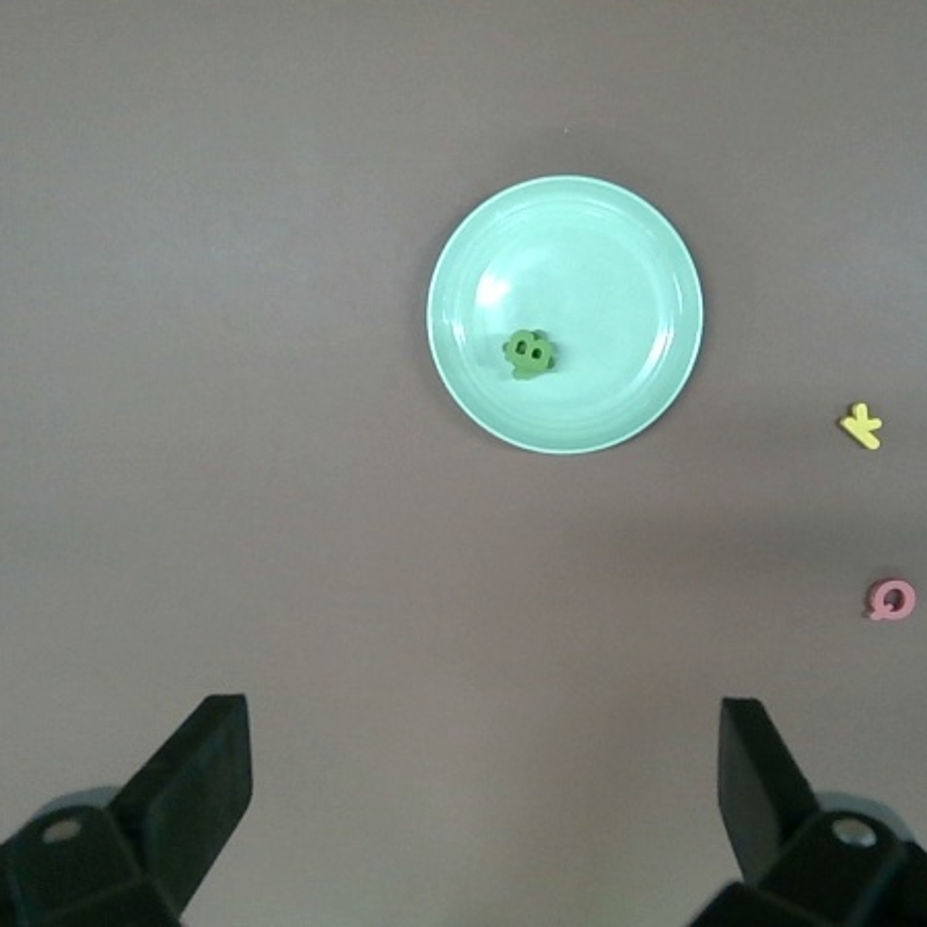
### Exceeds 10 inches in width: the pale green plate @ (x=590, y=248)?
Nope.

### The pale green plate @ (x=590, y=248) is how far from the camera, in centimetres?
~59.1 centimetres.

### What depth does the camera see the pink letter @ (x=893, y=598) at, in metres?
~0.629 metres.

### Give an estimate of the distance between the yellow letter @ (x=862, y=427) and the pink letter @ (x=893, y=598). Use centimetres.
~14.1 centimetres.

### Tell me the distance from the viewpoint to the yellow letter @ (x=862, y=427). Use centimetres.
~60.7 centimetres.

